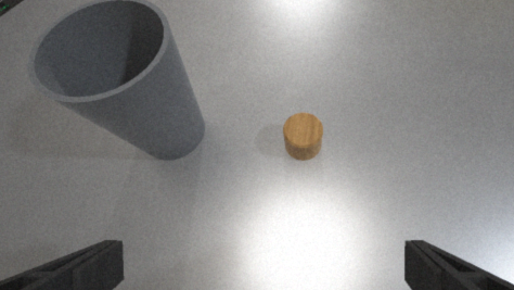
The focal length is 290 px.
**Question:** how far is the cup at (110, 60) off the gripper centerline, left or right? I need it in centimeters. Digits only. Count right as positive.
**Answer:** -10.4

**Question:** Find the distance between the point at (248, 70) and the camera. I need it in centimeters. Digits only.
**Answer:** 25.2

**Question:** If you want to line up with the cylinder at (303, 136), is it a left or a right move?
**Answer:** right

